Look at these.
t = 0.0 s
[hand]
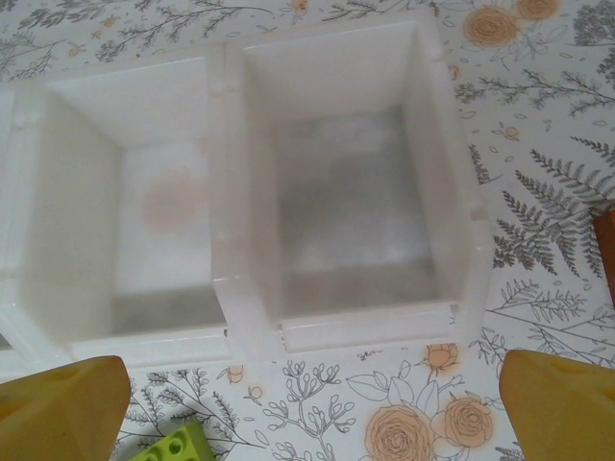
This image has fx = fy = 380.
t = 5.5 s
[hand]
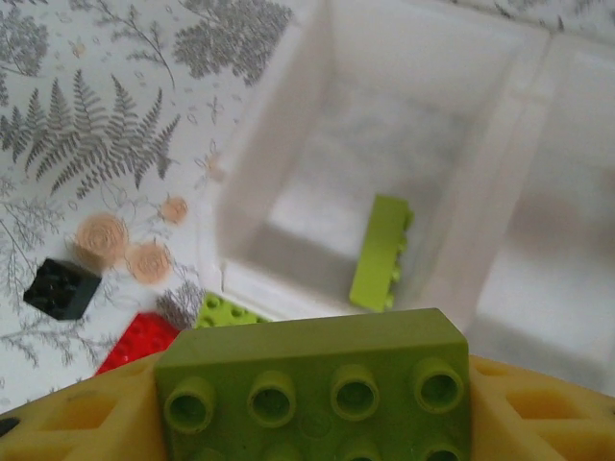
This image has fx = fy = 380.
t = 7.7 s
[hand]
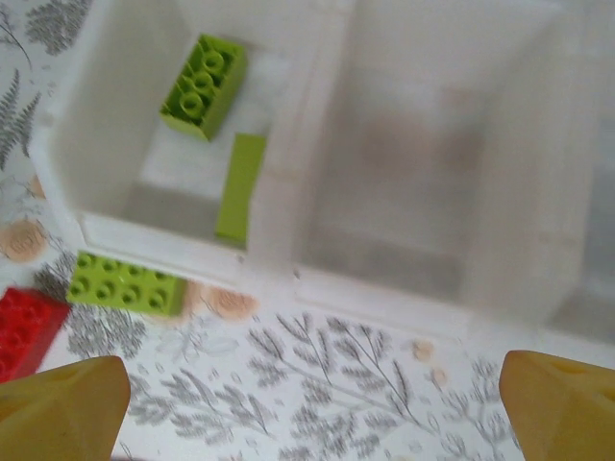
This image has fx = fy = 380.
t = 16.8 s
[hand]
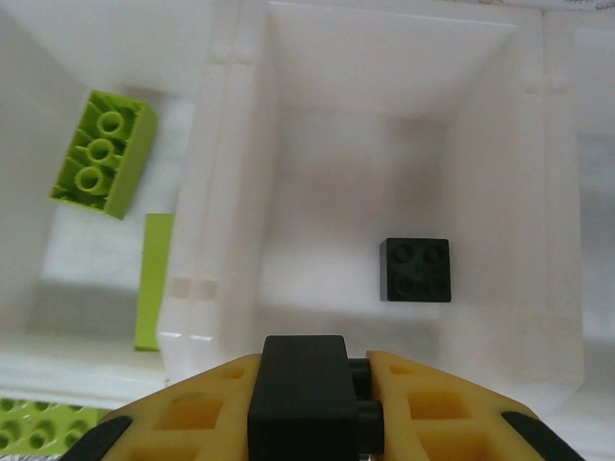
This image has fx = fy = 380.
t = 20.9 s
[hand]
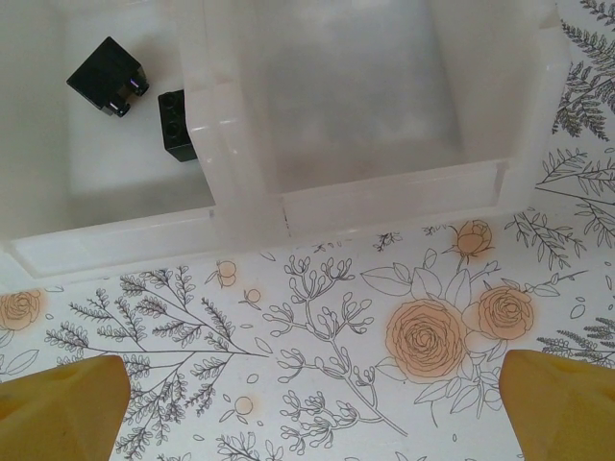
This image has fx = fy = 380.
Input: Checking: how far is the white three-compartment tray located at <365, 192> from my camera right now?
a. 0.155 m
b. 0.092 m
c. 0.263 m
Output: a
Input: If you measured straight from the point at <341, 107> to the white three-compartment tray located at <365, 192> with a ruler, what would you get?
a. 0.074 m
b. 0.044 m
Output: a
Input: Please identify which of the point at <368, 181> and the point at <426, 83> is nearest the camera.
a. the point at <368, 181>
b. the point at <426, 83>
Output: a
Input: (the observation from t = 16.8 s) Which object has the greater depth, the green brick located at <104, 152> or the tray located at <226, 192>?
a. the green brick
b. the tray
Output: a
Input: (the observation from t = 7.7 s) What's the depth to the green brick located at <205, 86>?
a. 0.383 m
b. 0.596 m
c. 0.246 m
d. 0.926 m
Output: c
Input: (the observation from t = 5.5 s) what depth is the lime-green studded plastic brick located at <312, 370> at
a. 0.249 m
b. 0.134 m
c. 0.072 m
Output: c
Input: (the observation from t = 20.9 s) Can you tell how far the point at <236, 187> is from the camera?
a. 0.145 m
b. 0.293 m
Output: a
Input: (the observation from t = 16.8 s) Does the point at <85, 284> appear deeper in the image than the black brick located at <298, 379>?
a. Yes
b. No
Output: a
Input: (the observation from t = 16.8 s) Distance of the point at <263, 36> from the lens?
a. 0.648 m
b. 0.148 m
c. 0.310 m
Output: b
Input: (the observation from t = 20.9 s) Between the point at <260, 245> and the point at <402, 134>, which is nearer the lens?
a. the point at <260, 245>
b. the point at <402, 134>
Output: a
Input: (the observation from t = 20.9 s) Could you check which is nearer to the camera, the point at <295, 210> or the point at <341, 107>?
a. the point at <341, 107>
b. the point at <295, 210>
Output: b
